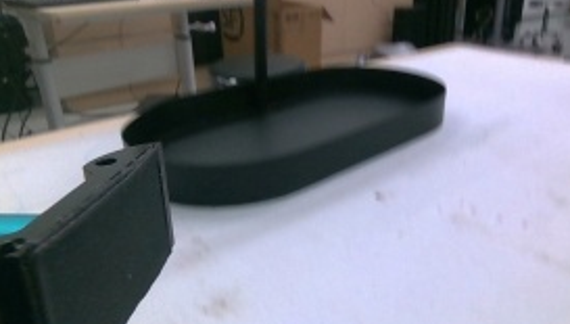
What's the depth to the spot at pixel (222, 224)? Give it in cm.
Estimated at 26.9 centimeters.
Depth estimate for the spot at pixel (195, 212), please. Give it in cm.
Depth: 28.3 centimeters.
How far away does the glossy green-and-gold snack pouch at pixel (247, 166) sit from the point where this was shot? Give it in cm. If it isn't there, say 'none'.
none
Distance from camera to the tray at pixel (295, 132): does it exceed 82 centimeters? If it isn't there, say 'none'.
nope
